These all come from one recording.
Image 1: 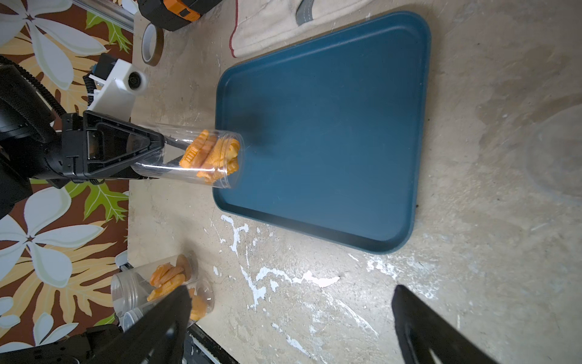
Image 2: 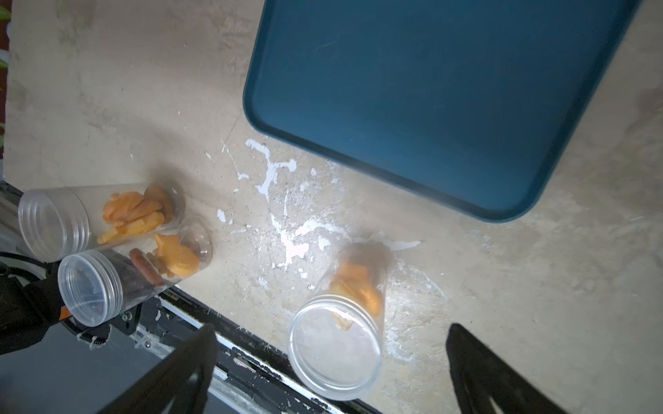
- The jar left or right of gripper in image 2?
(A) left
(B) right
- (A)
